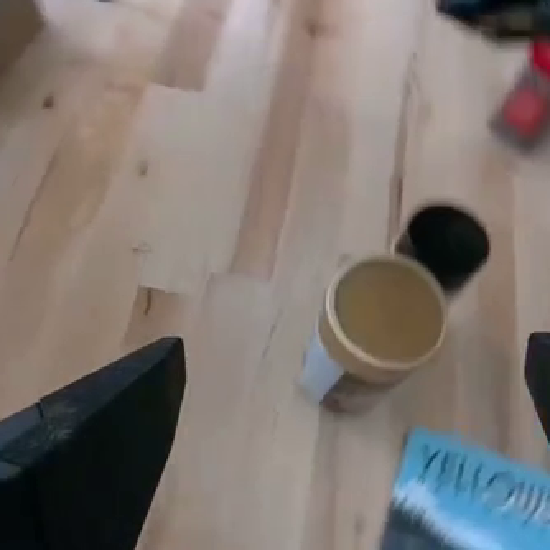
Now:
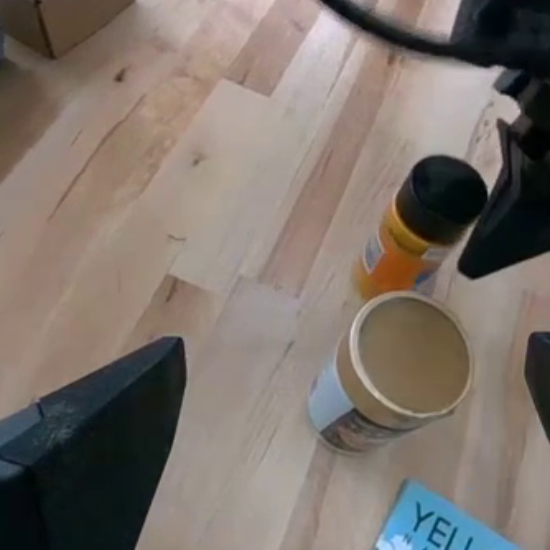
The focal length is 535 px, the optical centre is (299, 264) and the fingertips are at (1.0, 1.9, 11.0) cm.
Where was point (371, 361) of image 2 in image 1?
[351, 326]
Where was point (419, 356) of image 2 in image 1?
[394, 312]
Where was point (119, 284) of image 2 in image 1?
[95, 306]
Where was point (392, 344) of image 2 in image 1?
[368, 307]
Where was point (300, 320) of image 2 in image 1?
[277, 303]
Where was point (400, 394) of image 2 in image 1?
[385, 350]
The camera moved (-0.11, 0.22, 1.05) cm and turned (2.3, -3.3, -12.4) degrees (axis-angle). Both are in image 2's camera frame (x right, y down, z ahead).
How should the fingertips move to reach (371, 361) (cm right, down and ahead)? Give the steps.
In image 1: (351, 326)
Lens distortion: small
Without the rotation = (351, 326) rotated by (-2.3, 3.3, 12.4) degrees = (365, 361)
Parallax in x = 365 - 371 = -6 px, too small to triangulate
Depth by eye: about 23.1 cm
Right of the camera = (x - centre x) * depth / focal length = (371 - 299) * 23.1 / 535 = 3.1 cm
Down from the camera = (y - centre y) * depth / focal length = (361 - 264) * 23.1 / 535 = 4.2 cm
Offset = (right, down, depth) - fingertips = (3.1, 4.2, 23.1) - (1.0, 1.9, 11.0) = (2.1, 2.3, 12.1) cm
Between the fingers? no
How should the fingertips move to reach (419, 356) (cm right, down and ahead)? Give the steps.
In image 1: (394, 312)
Lens distortion: small
Without the rotation = (394, 312) rotated by (-2.3, 3.3, 12.4) degrees = (411, 357)
Parallax in x = 411 - 419 = -8 px, too small to triangulate
Depth by eye: about 23.7 cm
Right of the camera = (x - centre x) * depth / focal length = (419 - 299) * 23.7 / 535 = 5.3 cm
Down from the camera = (y - centre y) * depth / focal length = (356 - 264) * 23.7 / 535 = 4.1 cm
Offset = (right, down, depth) - fingertips = (5.3, 4.1, 23.7) - (1.0, 1.9, 11.0) = (4.3, 2.2, 12.7) cm
Between the fingers? no
